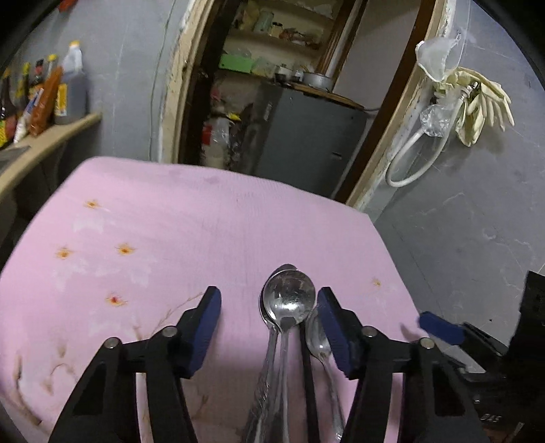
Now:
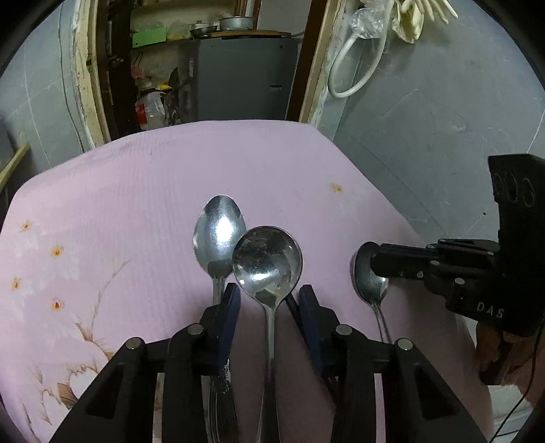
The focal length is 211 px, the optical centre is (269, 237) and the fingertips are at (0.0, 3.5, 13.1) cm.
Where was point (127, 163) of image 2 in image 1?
[214, 199]
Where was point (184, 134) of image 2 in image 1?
[268, 192]
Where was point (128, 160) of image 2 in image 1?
[215, 197]
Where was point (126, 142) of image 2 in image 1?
[213, 175]
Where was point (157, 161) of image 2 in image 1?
[241, 210]
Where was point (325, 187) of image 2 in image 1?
[368, 279]
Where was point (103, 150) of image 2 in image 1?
[189, 172]
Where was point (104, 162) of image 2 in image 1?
[190, 187]
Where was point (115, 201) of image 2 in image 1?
[198, 232]
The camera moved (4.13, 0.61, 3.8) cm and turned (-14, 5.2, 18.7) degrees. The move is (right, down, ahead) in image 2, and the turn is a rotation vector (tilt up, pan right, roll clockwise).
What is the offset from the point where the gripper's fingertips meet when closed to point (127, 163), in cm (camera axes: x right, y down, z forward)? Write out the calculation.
In image 1: (214, 199)
Lens distortion: too large to triangulate
Estimated depth ≈ 16.3 cm
Right of the camera ≈ -13.9 cm
Down from the camera ≈ -7.3 cm
From the fingertips = (right, down, depth) − fingertips = (-13.9, -7.3, 16.3) − (0.0, 3.5, 13.1) = (-13.9, -10.8, 3.2) cm
Is that point where the fingertips would close? no
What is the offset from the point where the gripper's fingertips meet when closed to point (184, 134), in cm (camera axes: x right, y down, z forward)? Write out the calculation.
In image 1: (268, 192)
Lens distortion: too large to triangulate
Estimated depth ≈ 20.2 cm
Right of the camera ≈ -9.5 cm
Down from the camera ≈ -11.7 cm
From the fingertips = (right, down, depth) − fingertips = (-9.5, -11.7, 20.2) − (0.0, 3.5, 13.1) = (-9.5, -15.2, 7.1) cm
Is that point where the fingertips would close? no
